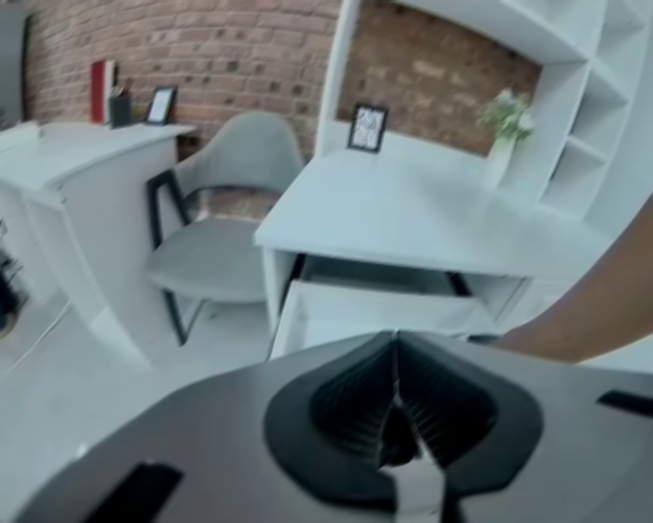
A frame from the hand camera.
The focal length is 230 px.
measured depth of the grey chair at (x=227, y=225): 0.83 m.
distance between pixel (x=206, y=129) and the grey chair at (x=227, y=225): 0.40 m.
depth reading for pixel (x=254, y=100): 0.72 m.
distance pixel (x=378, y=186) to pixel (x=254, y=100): 0.64 m.
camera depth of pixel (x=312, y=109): 0.72 m.
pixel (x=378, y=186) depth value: 0.43 m.
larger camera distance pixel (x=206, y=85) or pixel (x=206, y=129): Pixel (x=206, y=129).
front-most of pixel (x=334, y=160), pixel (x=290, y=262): Pixel (x=290, y=262).
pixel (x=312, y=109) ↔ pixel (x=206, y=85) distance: 0.42 m.
